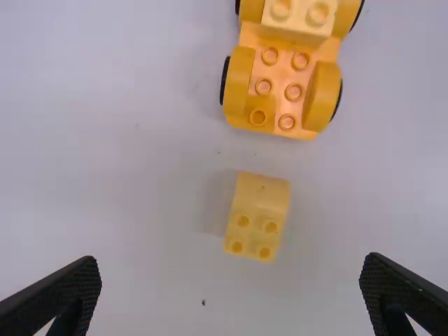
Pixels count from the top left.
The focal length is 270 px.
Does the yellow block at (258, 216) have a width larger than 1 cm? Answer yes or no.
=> Yes.
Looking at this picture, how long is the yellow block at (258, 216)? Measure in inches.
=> 1.9 in.
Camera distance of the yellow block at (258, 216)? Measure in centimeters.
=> 15.2 cm.
